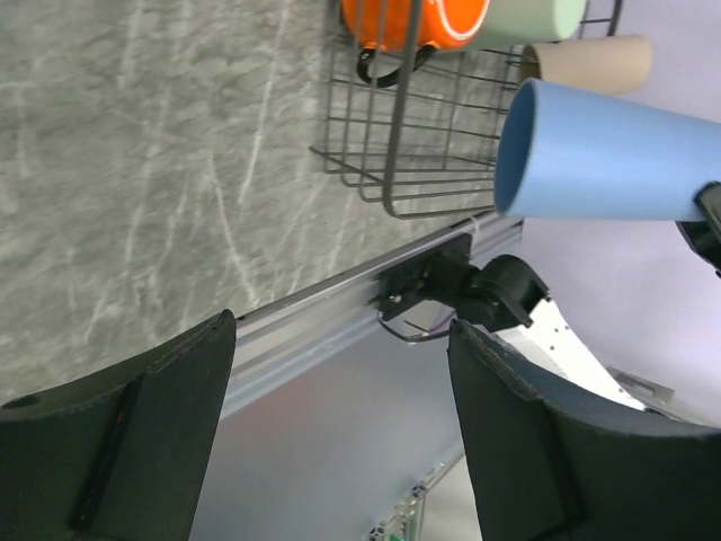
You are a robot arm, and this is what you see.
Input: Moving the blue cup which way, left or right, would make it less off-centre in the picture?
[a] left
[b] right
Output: a
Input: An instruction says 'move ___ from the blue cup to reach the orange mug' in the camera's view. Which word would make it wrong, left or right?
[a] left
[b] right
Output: b
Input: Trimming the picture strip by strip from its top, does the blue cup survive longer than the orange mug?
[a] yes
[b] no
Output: a
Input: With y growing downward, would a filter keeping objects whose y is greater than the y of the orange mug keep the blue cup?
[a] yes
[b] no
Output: a
